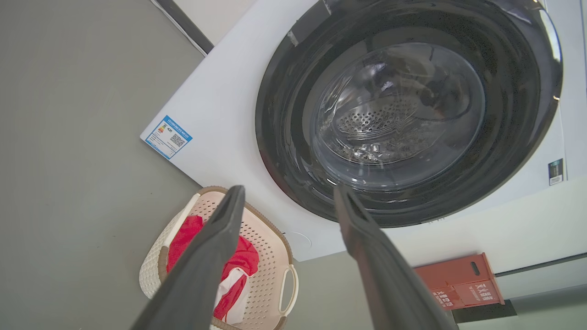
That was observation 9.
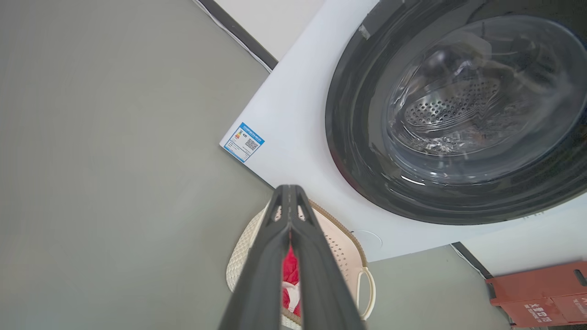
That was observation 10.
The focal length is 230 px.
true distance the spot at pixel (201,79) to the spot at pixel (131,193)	41.4 cm
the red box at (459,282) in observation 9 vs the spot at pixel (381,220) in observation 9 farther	the red box at (459,282) in observation 9
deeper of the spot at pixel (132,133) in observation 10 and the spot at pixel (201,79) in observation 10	the spot at pixel (201,79) in observation 10
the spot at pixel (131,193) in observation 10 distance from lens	43.6 cm
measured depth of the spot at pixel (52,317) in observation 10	28.8 cm
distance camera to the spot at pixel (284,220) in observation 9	63.4 cm
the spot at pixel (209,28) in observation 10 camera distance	85.6 cm
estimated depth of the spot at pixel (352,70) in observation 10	35.6 cm
